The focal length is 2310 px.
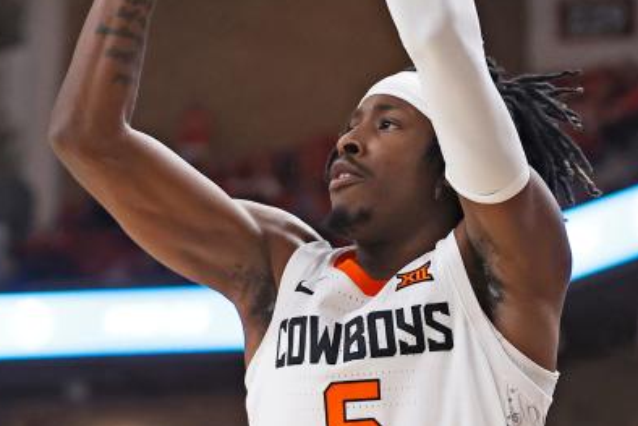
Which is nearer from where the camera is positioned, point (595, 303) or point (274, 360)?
point (274, 360)

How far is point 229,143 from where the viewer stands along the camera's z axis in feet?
75.8

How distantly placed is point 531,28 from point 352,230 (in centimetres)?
1997

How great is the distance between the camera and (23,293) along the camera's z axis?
20.7 metres

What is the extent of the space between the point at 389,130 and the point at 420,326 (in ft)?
1.12

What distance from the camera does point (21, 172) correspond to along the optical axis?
75.7 feet

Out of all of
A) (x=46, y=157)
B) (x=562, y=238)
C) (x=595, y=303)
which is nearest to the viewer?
(x=562, y=238)

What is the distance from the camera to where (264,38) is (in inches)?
923

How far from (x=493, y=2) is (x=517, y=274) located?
2016cm

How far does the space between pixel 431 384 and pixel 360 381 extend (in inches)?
4.3

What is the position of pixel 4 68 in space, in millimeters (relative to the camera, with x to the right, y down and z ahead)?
(-3197, -1462, 23348)

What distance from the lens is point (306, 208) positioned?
794 inches

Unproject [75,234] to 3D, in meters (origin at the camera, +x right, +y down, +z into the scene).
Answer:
(-2.28, 0.20, 21.62)

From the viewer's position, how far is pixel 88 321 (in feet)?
67.0

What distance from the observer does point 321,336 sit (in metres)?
3.59

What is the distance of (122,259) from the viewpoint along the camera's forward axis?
21.0m

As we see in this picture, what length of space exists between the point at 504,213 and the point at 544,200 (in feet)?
0.30

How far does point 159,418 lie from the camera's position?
23226 mm

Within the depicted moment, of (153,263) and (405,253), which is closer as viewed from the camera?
(405,253)

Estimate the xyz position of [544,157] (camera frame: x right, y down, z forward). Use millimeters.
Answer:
(377, -92, 3877)

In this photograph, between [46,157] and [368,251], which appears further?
[46,157]

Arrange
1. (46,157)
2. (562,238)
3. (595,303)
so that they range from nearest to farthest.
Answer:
(562,238)
(595,303)
(46,157)

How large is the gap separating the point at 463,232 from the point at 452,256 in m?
0.06
